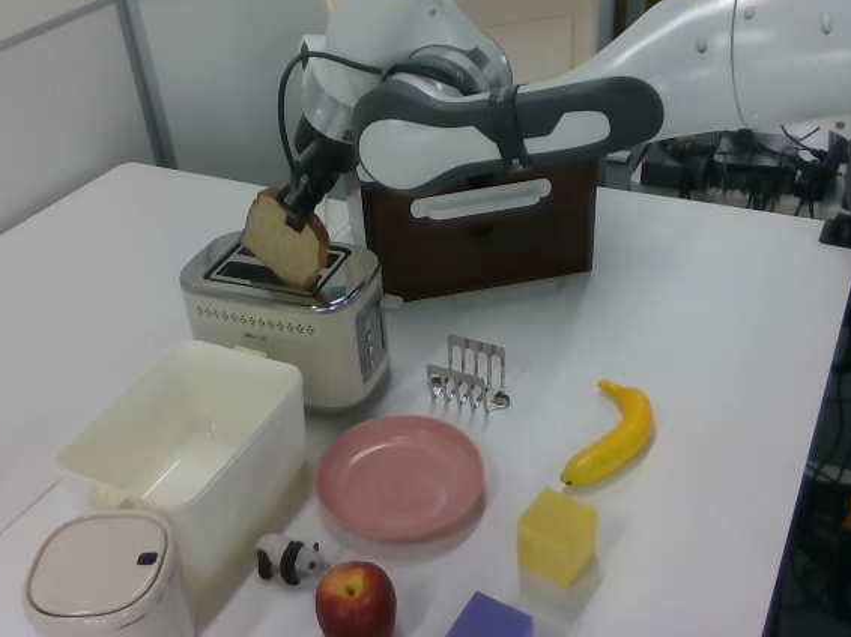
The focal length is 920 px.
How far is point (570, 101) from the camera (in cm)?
68.3
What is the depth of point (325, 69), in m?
0.855
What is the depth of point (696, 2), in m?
0.673
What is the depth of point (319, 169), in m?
0.940
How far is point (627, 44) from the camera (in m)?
0.683
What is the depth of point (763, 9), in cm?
64.0
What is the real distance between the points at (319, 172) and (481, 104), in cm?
27.0
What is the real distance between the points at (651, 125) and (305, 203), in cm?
44.3
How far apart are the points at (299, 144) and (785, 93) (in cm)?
47.1
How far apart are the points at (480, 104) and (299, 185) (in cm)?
29.3
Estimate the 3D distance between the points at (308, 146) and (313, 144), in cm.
0.7
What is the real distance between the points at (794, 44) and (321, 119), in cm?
42.9
